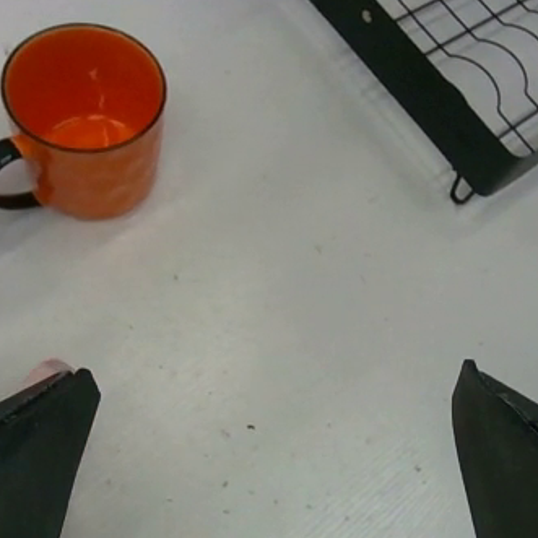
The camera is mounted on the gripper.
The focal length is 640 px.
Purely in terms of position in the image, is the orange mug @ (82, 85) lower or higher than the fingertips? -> higher
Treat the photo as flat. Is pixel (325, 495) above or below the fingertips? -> below
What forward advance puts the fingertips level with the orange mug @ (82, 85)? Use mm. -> 285 millimeters
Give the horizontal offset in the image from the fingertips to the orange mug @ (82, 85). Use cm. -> left: 12.5 centimeters
